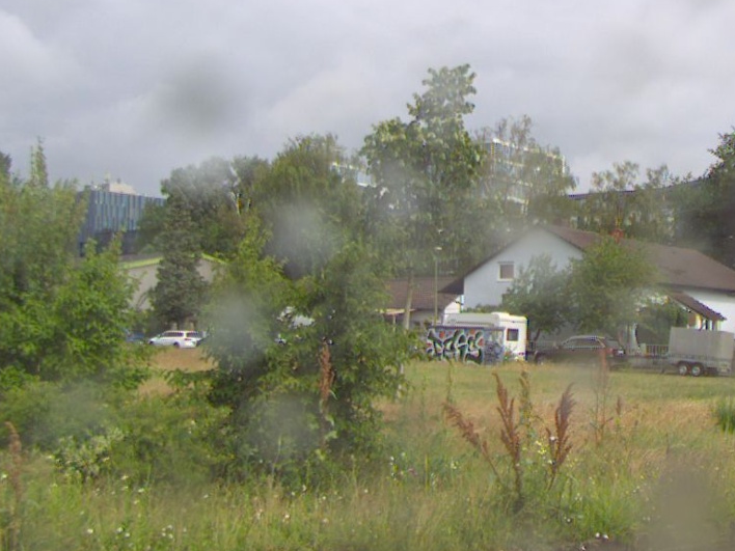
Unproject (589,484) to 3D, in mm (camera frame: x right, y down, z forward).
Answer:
(1784, 1612, 8026)

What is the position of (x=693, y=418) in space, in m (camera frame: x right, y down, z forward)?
(4.48, 1.89, 13.68)

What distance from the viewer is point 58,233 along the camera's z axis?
1164 cm

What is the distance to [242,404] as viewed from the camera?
30.6ft

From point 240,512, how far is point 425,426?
460 centimetres

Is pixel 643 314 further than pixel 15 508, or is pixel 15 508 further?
pixel 643 314

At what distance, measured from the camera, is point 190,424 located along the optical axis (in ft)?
27.7

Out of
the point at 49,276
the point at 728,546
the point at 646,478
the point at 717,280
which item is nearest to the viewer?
the point at 728,546

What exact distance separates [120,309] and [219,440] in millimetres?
1604

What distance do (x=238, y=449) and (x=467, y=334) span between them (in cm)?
3334

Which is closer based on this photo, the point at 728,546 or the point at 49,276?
the point at 728,546

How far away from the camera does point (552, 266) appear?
54244 millimetres

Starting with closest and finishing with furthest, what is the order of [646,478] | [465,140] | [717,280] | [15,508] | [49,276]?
[15,508], [646,478], [49,276], [465,140], [717,280]

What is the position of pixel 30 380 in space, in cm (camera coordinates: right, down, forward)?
(-303, 93, 943)

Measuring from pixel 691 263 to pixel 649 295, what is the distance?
1215cm

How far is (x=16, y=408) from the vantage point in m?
8.08

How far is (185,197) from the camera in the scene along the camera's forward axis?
78.6m

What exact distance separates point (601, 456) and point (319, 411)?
3064mm

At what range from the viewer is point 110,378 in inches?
375

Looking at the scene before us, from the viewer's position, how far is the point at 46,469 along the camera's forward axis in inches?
257

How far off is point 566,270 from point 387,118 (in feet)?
128

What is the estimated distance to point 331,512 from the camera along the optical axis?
743 cm

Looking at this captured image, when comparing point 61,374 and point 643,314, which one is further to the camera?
point 643,314
